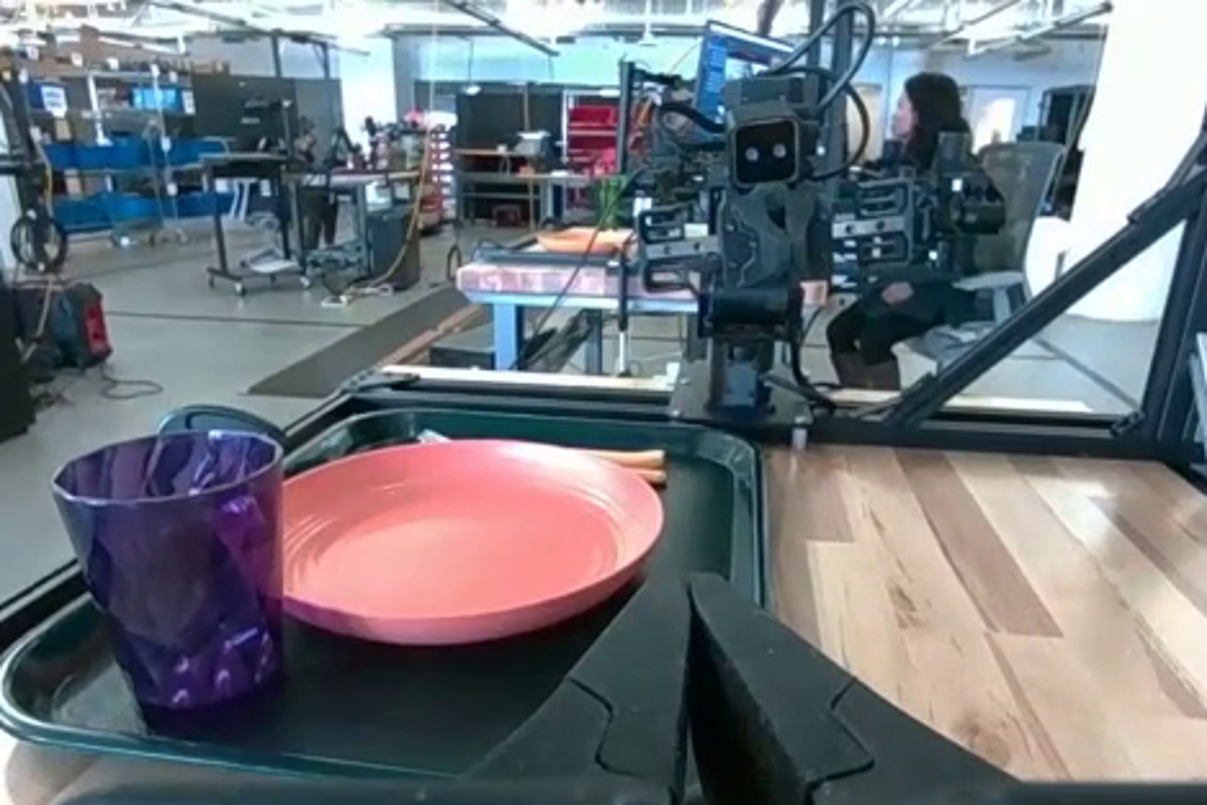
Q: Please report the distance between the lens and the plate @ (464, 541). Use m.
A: 0.539 m.
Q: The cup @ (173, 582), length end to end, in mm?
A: 127 mm.
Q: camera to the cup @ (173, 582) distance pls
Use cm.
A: 35.3 cm.
